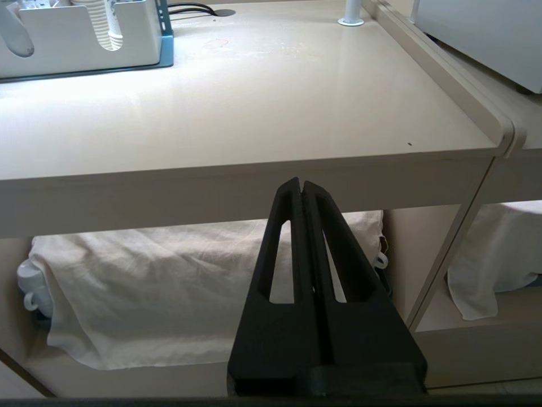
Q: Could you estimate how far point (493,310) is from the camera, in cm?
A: 83.2 centimeters.
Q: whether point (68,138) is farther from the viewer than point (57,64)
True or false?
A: False.
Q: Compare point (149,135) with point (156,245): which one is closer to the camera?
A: Point (149,135).
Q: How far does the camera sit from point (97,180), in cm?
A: 42.7 centimeters.
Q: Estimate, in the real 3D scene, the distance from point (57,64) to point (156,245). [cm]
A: 36.9 centimeters.
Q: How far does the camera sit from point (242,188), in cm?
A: 45.5 centimeters.
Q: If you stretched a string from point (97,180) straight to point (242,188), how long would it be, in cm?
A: 16.9 centimeters.
